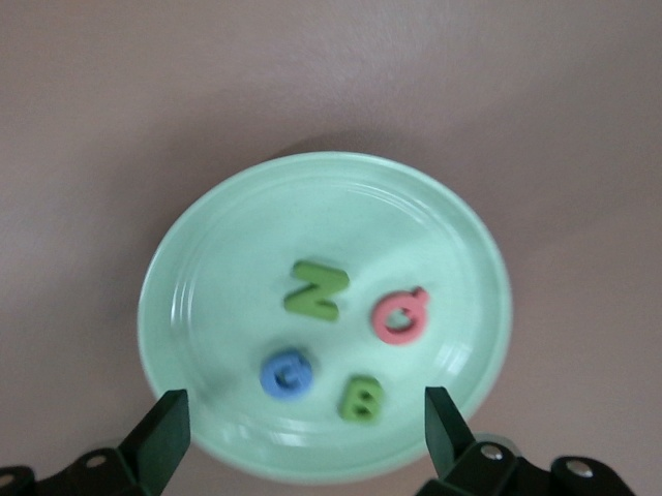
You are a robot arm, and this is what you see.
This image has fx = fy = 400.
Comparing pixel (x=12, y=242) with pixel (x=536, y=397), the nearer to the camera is pixel (x=12, y=242).
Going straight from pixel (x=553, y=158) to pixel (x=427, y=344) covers 0.129 m.
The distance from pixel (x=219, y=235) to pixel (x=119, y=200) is 0.055 m.
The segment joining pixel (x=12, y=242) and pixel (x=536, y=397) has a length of 0.334 m.
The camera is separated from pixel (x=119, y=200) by 0.208 m.
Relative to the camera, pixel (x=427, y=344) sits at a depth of 0.247 m.
